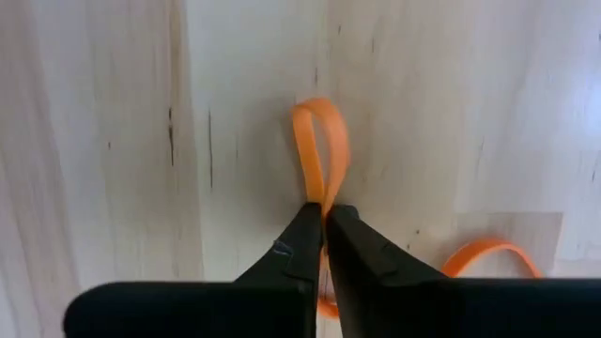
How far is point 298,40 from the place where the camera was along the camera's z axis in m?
0.091

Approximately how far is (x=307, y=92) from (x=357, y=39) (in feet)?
0.070

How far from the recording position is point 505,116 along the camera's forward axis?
0.325 feet

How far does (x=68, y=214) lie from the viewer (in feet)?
0.325

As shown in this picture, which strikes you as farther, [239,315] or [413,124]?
[413,124]

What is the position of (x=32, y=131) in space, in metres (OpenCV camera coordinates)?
(-0.082, -0.011, 0.093)

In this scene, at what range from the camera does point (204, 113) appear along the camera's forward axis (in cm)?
9.4

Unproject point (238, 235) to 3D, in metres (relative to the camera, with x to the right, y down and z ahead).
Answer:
(-0.021, 0.023, 0.104)

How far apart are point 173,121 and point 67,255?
0.060 metres

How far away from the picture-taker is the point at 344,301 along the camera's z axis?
0.272 feet

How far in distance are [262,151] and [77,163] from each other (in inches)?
2.30

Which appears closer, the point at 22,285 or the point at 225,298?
the point at 225,298

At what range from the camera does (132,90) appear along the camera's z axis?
9.2 centimetres

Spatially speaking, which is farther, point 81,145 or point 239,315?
point 81,145

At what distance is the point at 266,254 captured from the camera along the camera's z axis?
0.225 ft

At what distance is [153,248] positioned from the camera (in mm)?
103

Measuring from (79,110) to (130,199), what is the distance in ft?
0.102
